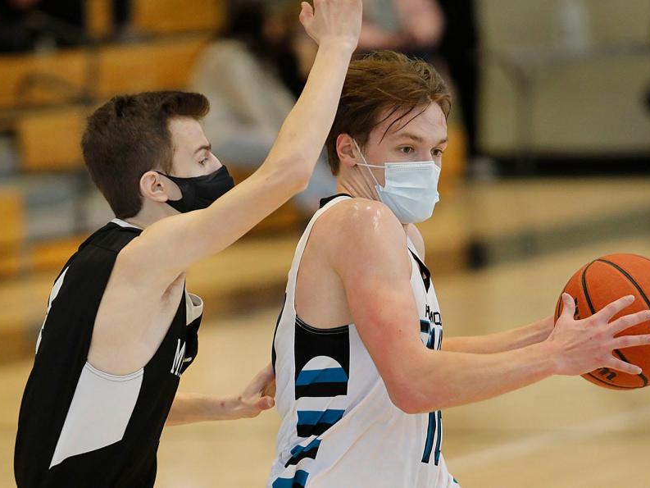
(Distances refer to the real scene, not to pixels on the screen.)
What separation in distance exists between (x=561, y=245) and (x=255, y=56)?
3146mm

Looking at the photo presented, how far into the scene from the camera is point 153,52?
2153 centimetres

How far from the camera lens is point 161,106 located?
16.5 feet

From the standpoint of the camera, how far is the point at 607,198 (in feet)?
73.4

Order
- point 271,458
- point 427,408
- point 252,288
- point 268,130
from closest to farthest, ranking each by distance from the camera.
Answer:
point 427,408 → point 271,458 → point 252,288 → point 268,130

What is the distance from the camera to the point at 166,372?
4852mm

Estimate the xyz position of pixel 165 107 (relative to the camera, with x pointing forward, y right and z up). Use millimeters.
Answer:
(5036, -323, 277)

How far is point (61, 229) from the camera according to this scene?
18.5 m

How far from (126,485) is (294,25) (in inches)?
623

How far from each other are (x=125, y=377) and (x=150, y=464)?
1.26 ft

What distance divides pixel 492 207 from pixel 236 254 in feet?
13.4

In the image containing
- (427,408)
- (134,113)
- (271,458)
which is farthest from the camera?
(271,458)

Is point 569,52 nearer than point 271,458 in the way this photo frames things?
No

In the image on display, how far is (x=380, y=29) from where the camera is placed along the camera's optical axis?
21.9 m

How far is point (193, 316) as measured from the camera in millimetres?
5149

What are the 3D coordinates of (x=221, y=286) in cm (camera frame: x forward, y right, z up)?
(1610, -67, -28)

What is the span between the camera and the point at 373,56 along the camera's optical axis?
16.7 ft

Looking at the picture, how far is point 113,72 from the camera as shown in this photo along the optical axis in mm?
20863

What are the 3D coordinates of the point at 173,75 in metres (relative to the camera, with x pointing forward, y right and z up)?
(21.74, -1.32, 1.47)

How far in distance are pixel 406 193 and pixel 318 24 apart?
20.2 inches

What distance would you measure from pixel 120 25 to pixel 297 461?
1705 centimetres

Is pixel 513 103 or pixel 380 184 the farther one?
pixel 513 103
